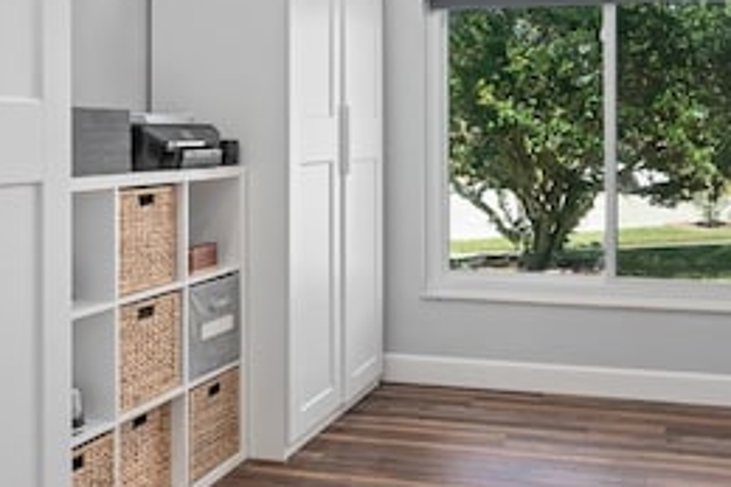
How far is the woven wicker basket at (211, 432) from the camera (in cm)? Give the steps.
Opposite edges: (237, 368), (189, 481)
Actual span ≈ 40.0 cm
Apparent span = √((237 − 189)² + (481 − 368)²) = 123 px
Focal length ≈ 920 px
Depth = focal length × actual span ÷ apparent span = 920 × 40.0 ÷ 123 = 299.2 cm
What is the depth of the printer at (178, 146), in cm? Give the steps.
Opposite edges: (130, 143), (226, 143)
Actual span ≈ 29.5 cm
Apparent span = 226 − 130 = 96 px
Depth = focal length × actual span ÷ apparent span = 920 × 29.5 ÷ 96 = 282.7 cm
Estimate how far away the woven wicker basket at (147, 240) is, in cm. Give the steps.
Opposite edges: (146, 186), (146, 289)
Actual span ≈ 30.0 cm
Apparent span = 289 − 186 = 103 px
Depth = focal length × actual span ÷ apparent span = 920 × 30.0 ÷ 103 = 268.0 cm
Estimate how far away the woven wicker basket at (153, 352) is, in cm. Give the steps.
Opposite edges: (146, 299), (146, 402)
Actual span ≈ 30.0 cm
Apparent span = 402 − 299 = 103 px
Depth = focal length × actual span ÷ apparent span = 920 × 30.0 ÷ 103 = 268.0 cm
